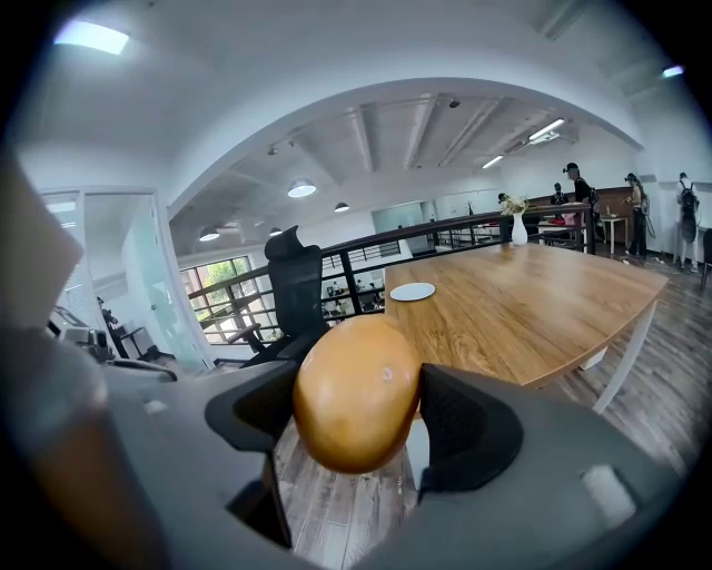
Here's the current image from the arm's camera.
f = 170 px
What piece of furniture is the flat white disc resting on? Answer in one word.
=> Table
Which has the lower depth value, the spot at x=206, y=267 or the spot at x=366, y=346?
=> spot at x=366, y=346
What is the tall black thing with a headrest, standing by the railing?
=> It is a black office chair with a high back.
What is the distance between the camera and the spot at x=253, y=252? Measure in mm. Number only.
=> 5502
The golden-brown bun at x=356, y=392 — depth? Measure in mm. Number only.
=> 68
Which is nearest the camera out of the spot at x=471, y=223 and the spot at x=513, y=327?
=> spot at x=513, y=327
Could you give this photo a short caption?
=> Gripper holding a rounded orange-brown object
